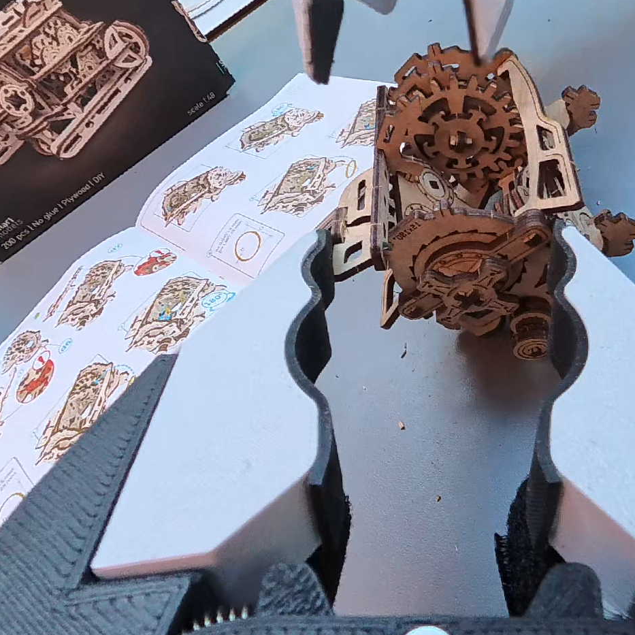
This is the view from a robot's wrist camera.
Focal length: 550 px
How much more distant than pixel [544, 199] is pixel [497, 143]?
43 mm
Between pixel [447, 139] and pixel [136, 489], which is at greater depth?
Pixel [447, 139]
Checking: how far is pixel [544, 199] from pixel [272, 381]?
84 mm
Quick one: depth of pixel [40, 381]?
301 mm
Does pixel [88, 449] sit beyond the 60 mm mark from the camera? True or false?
True
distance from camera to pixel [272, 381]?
91 mm
